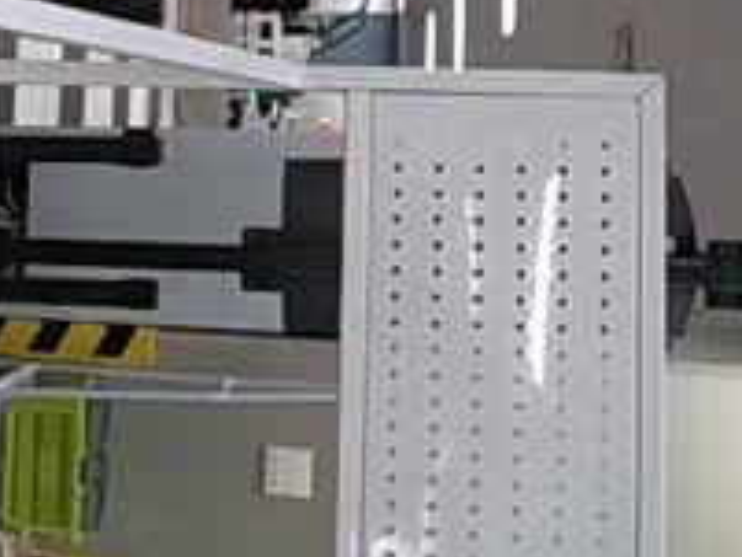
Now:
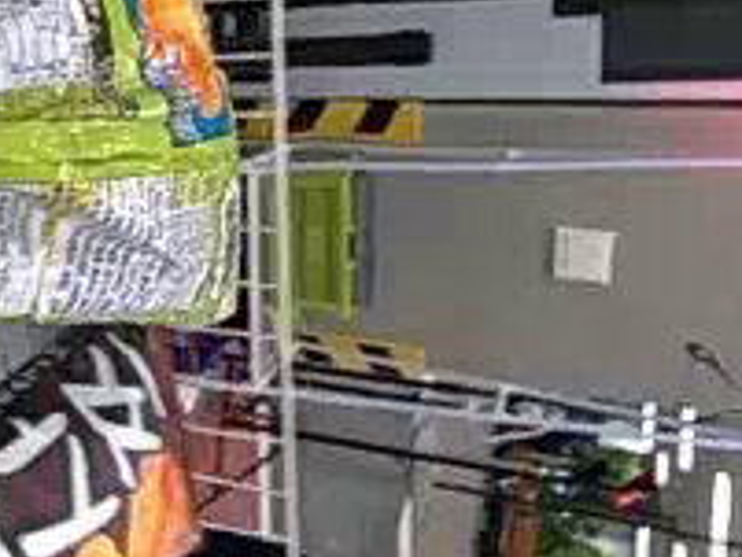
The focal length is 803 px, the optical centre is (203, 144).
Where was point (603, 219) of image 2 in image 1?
[305, 439]
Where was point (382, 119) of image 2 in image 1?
[118, 344]
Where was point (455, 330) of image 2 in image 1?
[180, 547]
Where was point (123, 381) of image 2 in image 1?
out of view
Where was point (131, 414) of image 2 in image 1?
out of view
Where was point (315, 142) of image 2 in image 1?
[57, 363]
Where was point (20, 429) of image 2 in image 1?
out of view
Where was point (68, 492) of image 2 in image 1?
out of view
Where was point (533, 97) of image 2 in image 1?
[250, 328]
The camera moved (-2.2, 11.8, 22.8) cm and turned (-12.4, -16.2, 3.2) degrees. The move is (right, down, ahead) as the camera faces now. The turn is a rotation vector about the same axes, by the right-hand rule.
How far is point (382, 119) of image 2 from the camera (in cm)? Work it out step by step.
Match in image 1: (118, 344)
Lens distortion: small
Without the rotation = (118, 344) rotated by (12.4, 16.2, -3.2) degrees = (353, 164)
Disparity in y = 164 − 119 = 45 px
Pixels from centre = 164 − 144 = 20 px
Depth = (focal length × move down − pixels from centre × move ahead) ÷ disparity = (803 × 11.8 − 20 × 22.8) ÷ 45 = (9475.4 − 456) ÷ 45 = 9019.4 ÷ 45 = 200.4 cm
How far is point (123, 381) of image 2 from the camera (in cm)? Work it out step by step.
Match in image 1: out of view, so can't triangulate
Estimated depth ≈ 30.9 cm
